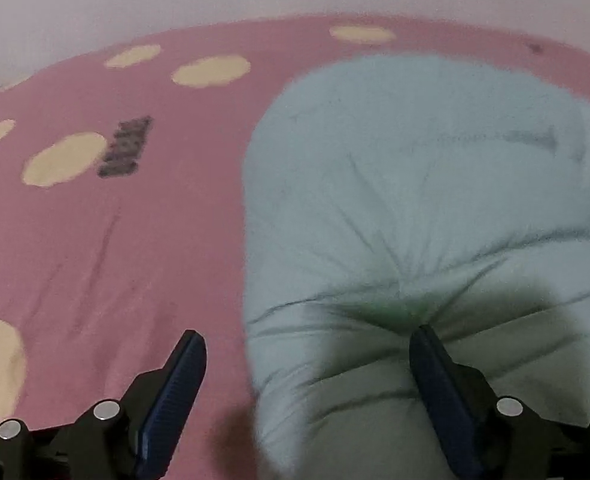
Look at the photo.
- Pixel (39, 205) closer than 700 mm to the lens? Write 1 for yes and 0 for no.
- 1
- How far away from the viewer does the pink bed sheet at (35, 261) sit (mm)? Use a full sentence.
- In camera coordinates, the pink bed sheet at (35, 261) has a depth of 235 mm.
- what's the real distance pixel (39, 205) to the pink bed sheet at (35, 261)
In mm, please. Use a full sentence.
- The straight-line distance between pixel (39, 205) and the pink bed sheet at (35, 261) is 78 mm.
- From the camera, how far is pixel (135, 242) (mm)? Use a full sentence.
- The depth of pixel (135, 242) is 245 mm.
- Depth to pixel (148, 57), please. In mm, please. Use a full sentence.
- The z-distance from the camera to pixel (148, 57) is 527 mm.
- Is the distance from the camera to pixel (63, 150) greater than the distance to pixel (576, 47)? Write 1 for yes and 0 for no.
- 0
